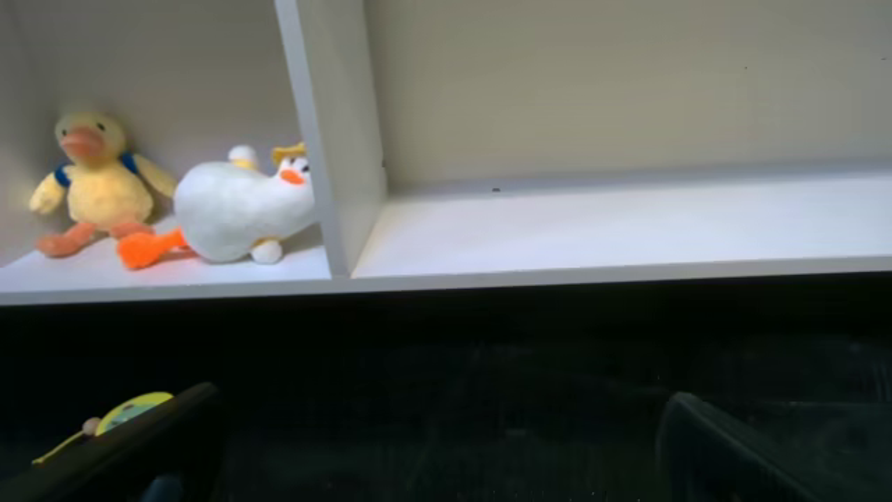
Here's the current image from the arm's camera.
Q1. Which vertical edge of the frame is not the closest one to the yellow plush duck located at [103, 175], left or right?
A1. Right

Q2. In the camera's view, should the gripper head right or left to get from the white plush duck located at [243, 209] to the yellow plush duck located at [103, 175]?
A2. Left

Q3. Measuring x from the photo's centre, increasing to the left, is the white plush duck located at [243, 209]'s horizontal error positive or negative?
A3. Positive

